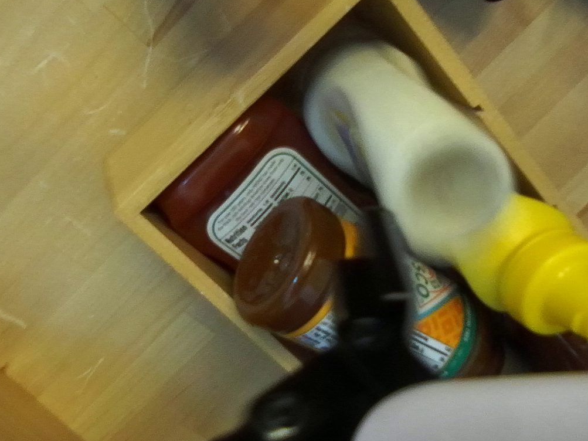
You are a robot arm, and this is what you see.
I'd like the distance from the camera to the point at (50, 234).
About 31 centimetres
I'd like the distance from the camera to the point at (319, 58).
About 26 centimetres
I'd like the distance from the camera to the point at (52, 126).
About 28 centimetres
I'd like the distance from the camera to the point at (427, 119).
About 20 centimetres
I'd like the distance from the camera to the point at (528, 183).
About 28 centimetres
